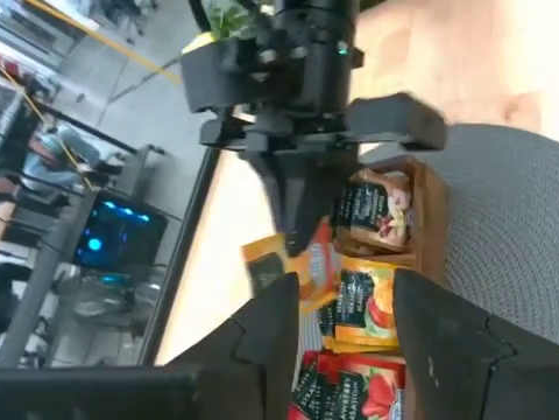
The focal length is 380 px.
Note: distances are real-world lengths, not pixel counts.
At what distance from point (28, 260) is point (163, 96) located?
203.1 centimetres

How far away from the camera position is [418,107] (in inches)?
7.14

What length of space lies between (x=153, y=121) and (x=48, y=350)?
216.4 centimetres

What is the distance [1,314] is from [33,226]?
54.4 cm

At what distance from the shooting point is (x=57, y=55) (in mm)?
4160

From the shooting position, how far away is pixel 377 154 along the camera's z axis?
40.5cm

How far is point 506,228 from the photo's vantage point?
11.25 inches

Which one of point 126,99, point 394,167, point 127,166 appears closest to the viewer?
point 394,167

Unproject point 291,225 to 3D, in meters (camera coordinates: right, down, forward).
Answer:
(0.008, 0.010, 0.244)

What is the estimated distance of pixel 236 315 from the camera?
3.02 inches

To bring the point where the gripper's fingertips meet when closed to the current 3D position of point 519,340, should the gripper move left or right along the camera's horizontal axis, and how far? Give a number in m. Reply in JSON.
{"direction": "right", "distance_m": 0.022}

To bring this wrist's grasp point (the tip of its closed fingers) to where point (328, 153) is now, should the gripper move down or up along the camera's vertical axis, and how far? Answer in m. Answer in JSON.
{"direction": "up", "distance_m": 0.055}

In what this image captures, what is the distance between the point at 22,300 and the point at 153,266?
2.464 feet

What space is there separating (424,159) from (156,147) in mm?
3309

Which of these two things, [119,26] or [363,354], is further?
[119,26]

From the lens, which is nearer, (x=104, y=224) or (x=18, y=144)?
(x=104, y=224)

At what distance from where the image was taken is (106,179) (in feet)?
10.175

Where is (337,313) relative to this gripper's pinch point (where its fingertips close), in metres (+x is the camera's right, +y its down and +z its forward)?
(0.027, 0.060, 0.182)

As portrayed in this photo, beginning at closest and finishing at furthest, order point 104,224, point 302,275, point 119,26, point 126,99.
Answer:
point 302,275 < point 104,224 < point 126,99 < point 119,26

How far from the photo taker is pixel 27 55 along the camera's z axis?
12.927ft

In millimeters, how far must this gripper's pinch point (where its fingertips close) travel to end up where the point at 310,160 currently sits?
136

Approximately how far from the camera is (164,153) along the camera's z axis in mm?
3217

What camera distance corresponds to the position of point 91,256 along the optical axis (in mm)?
2253

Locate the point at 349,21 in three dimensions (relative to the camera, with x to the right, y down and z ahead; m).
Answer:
(0.046, -0.122, 0.243)

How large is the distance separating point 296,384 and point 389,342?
0.253 feet

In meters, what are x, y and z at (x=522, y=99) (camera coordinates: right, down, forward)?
(0.215, -0.098, 0.317)

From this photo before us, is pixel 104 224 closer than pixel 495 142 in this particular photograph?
No
